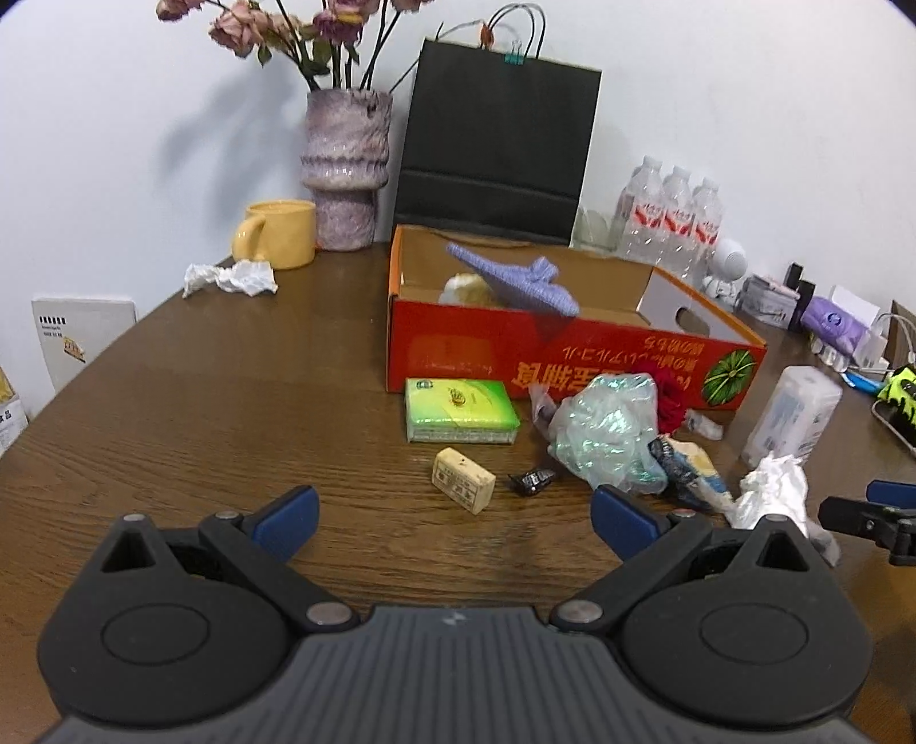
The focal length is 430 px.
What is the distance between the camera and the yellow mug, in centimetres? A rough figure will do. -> 47 cm
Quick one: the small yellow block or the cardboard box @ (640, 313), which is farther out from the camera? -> the cardboard box
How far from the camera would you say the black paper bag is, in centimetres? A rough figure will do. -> 51 cm
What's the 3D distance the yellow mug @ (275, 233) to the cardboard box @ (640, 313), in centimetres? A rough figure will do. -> 48 cm
